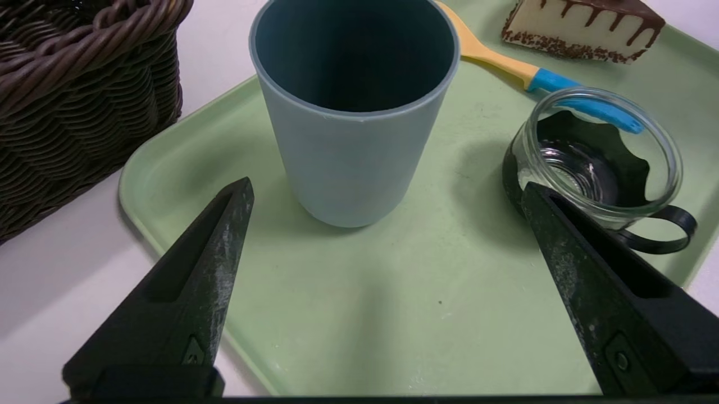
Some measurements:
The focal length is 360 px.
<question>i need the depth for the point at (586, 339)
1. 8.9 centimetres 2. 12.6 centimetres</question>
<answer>1</answer>
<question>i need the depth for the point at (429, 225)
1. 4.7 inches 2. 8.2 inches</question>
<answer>2</answer>
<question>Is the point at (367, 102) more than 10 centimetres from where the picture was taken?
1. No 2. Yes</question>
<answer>2</answer>
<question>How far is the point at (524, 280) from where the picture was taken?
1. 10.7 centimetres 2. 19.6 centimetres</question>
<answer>2</answer>
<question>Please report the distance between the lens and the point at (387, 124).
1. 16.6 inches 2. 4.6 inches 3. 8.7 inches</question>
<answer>2</answer>
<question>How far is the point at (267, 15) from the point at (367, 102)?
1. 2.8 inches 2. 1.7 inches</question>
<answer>1</answer>
